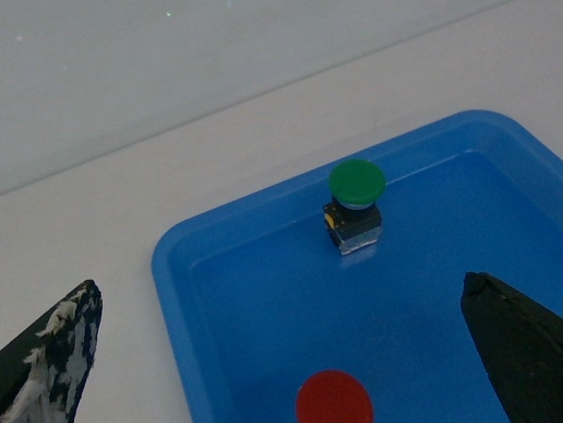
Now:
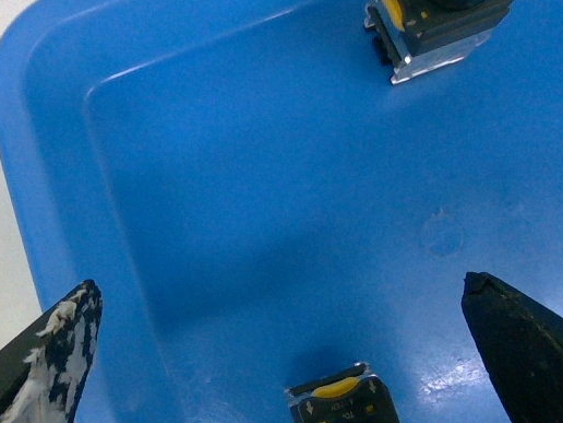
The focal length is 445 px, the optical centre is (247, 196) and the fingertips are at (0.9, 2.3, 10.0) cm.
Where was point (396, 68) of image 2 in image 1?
[339, 246]
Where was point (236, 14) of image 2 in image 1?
[263, 227]
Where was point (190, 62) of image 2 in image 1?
[241, 250]
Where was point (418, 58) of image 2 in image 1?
[348, 241]
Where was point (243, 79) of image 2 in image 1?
[268, 256]
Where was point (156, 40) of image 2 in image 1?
[225, 240]
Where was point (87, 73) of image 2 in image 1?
[192, 256]
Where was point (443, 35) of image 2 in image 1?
[354, 230]
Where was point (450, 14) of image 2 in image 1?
[353, 222]
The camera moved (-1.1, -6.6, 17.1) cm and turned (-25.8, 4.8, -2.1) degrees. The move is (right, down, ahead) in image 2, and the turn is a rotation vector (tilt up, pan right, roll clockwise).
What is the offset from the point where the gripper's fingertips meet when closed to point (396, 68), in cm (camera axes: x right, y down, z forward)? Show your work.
Same point in image 1: (339, 246)
Lens distortion: small
Without the rotation = (339, 246) rotated by (25.8, -4.8, 2.1) degrees = (306, 43)
Disparity in x = 306 - 396 = -90 px
Pixels from centre = 306 - 247 = 59 px
Depth = (focal length × move right - pixels from centre × move ahead) / disparity = (445 × (-1.1) - 59 × 17.1) / (-90) = (-489.5 - 1008.9) / (-90) = -1498.4 / (-90) = 16.6 cm
Right of the camera = (x - centre x) × depth / focal length = (396 - 247) × 16.6 / 445 = 5.6 cm
Down from the camera = (y - centre y) × depth / focal length = (68 - 196) × 16.6 / 445 = -4.8 cm
Offset = (right, down, depth) - fingertips = (5.6, -4.8, 16.6) - (0.9, 2.3, 10.0) = (4.7, -7.1, 6.6) cm
If I closed now, would that point be between the fingertips? no
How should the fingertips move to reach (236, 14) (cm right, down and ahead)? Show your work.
Same point in image 1: (263, 227)
Lens distortion: small
Without the rotation = (263, 227) rotated by (25.8, -4.8, 2.1) degrees = (228, 18)
Disparity in x = 228 - 236 = -8 px, too small to triangulate
Depth ≈ 17.8 cm
Right of the camera = (x - centre x) × depth / focal length = (236 - 247) × 17.8 / 445 = -0.4 cm
Down from the camera = (y - centre y) × depth / focal length = (14 - 196) × 17.8 / 445 = -7.3 cm
Offset = (right, down, depth) - fingertips = (-0.4, -7.3, 17.8) - (0.9, 2.3, 10.0) = (-1.3, -9.6, 7.8) cm
If I closed now, would that point be between the fingertips? no
